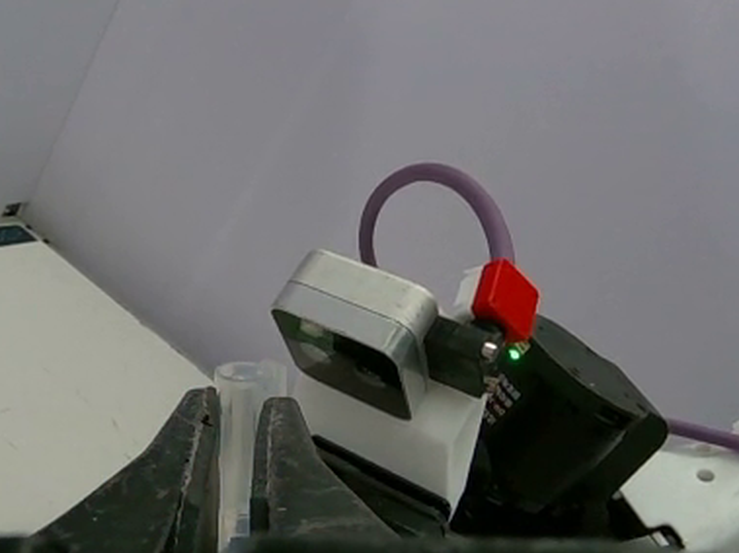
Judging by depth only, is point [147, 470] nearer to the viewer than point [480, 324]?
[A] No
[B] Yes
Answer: B
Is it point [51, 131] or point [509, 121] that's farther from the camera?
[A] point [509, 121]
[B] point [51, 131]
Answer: B
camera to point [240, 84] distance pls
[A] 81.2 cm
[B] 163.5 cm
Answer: A
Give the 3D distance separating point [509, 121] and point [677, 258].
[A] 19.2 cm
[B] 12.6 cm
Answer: A
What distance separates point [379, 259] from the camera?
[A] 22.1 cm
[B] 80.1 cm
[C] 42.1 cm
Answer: B
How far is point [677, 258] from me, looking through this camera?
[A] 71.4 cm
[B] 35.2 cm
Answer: A
